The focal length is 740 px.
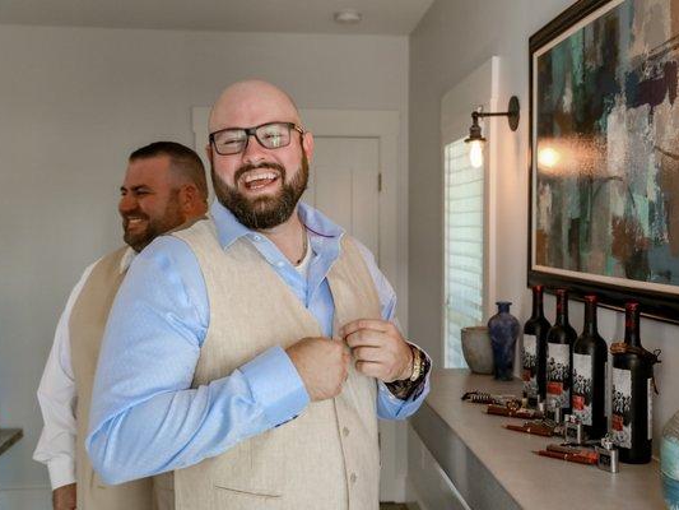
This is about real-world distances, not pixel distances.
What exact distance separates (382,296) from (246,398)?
1.92ft

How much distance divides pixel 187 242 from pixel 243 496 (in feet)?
1.46

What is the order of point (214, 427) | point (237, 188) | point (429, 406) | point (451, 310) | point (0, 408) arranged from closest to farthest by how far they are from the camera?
point (214, 427) < point (237, 188) < point (429, 406) < point (451, 310) < point (0, 408)

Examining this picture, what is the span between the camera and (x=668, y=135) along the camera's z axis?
1.46m

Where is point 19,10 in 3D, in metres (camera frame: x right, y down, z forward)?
(-1.58, -1.21, 3.69)

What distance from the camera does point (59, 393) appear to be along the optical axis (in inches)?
81.9

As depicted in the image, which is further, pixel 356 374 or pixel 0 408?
pixel 0 408

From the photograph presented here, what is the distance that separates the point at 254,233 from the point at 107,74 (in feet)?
10.0

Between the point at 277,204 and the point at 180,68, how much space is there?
2945mm

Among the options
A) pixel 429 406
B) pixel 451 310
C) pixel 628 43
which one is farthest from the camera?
pixel 451 310

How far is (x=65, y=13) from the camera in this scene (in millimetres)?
3715

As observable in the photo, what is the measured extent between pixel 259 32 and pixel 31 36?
1.21m

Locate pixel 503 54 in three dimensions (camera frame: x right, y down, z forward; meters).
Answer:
(0.56, -0.69, 2.51)

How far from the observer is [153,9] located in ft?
12.0

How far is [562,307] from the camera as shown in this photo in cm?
182

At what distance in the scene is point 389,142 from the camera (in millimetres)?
4214

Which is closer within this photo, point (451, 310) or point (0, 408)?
point (451, 310)

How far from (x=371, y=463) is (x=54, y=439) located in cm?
108

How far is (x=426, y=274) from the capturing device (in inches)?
150

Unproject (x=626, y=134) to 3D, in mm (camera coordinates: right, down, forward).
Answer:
(642, -270, 1643)

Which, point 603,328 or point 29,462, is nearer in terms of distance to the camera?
point 603,328

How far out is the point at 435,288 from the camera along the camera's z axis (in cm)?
361

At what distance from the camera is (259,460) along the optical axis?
1270 mm
